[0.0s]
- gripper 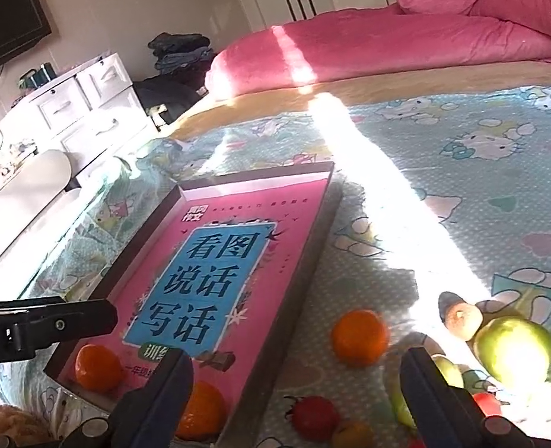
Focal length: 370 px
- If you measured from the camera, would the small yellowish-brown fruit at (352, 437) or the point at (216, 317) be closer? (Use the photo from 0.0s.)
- The small yellowish-brown fruit at (352, 437).
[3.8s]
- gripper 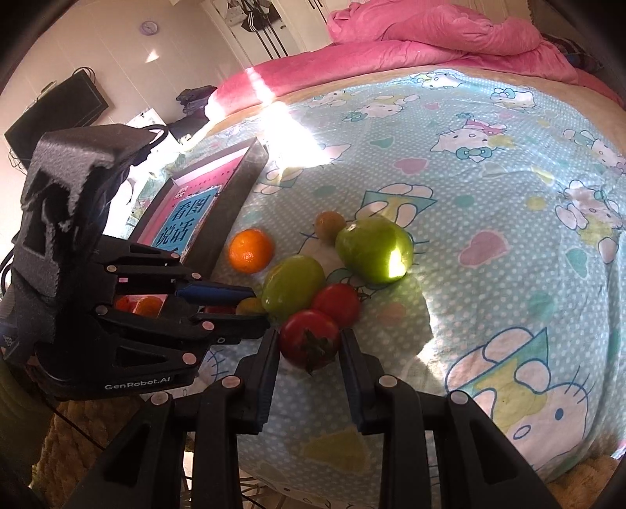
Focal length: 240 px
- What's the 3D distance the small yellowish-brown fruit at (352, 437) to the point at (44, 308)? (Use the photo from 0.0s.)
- ~0.174 m.
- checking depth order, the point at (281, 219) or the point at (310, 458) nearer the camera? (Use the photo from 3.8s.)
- The point at (310, 458).
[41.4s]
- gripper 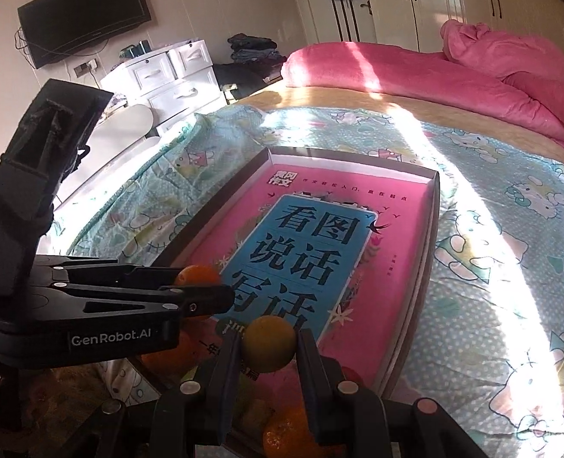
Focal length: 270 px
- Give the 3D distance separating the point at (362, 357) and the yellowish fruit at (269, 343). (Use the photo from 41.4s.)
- ~0.089 m.
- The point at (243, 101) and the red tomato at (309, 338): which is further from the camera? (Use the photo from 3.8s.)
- The point at (243, 101).
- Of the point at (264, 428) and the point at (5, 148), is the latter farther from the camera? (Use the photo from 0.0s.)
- Yes.
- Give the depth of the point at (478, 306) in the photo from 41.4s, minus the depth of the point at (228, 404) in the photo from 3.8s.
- 0.101 m.
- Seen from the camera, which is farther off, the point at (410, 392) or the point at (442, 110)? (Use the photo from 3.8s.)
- The point at (442, 110).
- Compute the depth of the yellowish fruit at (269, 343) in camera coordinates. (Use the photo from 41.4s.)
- ~0.109 m.
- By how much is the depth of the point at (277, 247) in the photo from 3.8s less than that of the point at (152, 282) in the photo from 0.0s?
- 0.163 m.
